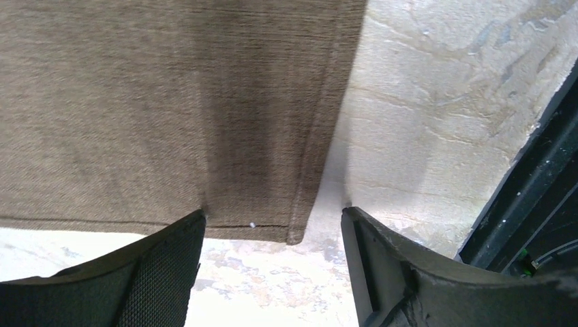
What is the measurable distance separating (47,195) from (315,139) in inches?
5.54

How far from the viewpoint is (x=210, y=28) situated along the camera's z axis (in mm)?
98

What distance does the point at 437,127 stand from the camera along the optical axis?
122mm

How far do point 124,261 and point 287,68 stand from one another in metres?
0.081

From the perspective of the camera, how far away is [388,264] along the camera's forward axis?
3.61 inches

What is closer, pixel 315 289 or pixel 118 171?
pixel 118 171

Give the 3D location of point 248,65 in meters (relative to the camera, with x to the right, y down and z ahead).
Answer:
(-0.016, -0.037, 0.106)

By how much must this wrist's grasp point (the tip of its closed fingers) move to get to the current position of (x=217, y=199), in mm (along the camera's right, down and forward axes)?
(-31, -8, 2)

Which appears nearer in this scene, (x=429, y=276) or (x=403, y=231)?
(x=429, y=276)

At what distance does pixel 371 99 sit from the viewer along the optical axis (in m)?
0.115

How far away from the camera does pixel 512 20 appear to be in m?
0.096

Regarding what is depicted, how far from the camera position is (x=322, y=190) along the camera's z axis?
14.5cm

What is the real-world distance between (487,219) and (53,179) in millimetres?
225

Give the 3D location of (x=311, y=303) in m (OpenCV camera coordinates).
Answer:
(0.013, 0.103, 0.220)

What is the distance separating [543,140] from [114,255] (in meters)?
0.172

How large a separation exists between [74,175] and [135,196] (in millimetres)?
29

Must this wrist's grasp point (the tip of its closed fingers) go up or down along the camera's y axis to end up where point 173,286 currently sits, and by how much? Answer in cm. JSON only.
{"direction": "down", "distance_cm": 1.9}

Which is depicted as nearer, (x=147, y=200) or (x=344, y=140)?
(x=344, y=140)

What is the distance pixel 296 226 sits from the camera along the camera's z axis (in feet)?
0.534

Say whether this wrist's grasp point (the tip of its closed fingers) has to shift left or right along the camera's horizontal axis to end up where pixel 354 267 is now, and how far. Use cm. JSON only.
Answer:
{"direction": "right", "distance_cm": 3.7}

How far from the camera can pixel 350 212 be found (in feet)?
0.475

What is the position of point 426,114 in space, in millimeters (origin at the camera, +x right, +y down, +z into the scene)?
(54, -21, 119)

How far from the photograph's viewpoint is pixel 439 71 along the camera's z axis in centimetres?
10.7

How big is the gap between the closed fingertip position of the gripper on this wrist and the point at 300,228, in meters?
0.022

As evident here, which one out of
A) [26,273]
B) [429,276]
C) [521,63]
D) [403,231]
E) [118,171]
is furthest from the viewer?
[26,273]

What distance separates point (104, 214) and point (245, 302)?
0.388 feet

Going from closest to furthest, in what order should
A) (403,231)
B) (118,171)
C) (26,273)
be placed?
(118,171), (403,231), (26,273)
